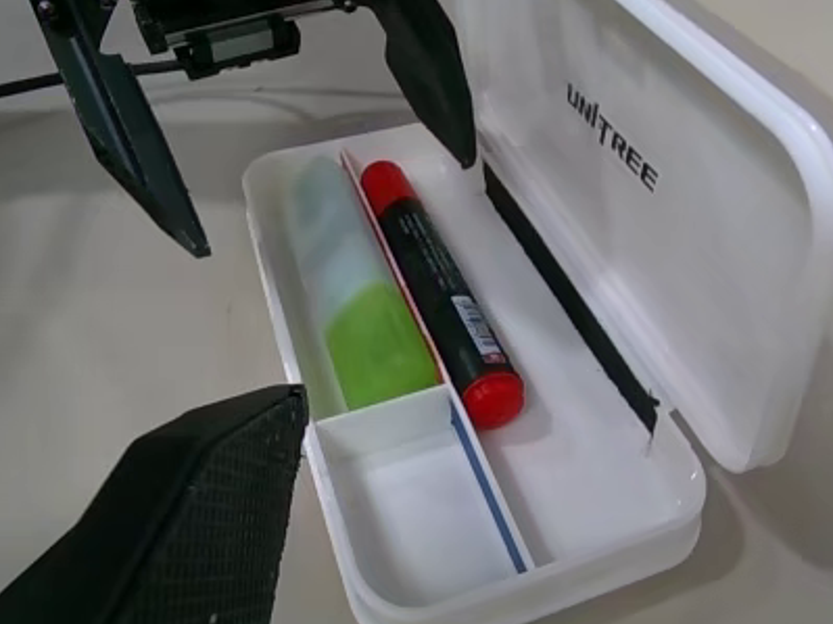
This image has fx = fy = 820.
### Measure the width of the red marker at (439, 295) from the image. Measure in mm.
16 mm

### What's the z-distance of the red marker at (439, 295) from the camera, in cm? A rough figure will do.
23 cm

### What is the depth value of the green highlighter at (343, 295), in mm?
234 mm

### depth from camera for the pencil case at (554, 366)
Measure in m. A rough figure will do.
0.24 m

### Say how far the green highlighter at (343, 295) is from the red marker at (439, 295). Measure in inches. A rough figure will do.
1 in

